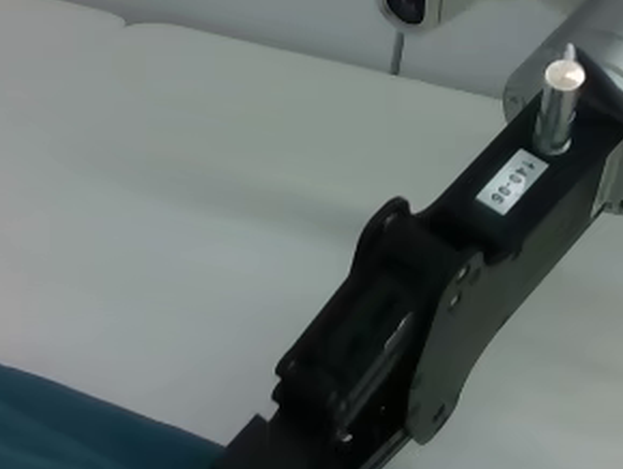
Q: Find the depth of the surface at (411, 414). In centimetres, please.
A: Close to 39.6 centimetres.
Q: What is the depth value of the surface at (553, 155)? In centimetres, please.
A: The depth is 39.8 centimetres.
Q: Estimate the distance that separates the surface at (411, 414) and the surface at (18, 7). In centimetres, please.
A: About 58.2 centimetres apart.
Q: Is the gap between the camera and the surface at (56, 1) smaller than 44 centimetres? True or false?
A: false
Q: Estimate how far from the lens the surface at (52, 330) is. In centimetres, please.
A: That's 47.2 centimetres.
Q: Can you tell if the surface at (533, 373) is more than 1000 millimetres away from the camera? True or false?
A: false
